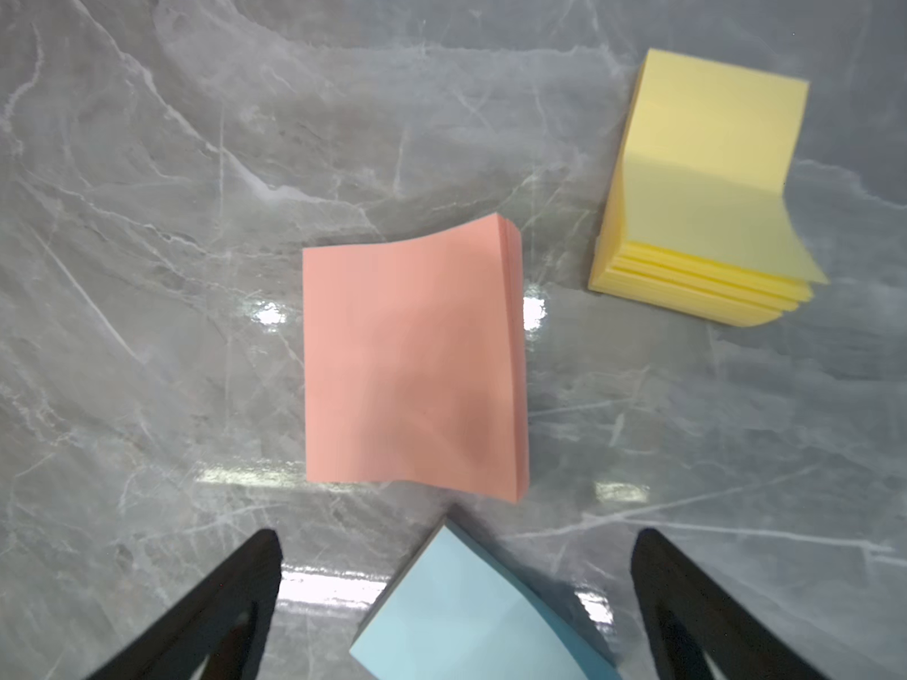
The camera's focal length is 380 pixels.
- Need the left-right offset of the thin pink paper page located at (414,369) wrt the fingertips. (Unit: mm)
= left by 16
- Along the gripper's forward direction, how far do the fingertips have left to the thin pink paper page located at (414,369)? (Unit: mm)
= 46
- In the wrist camera image, does the gripper need to move up or down to point straight at the thin pink paper page located at (414,369)?
= up
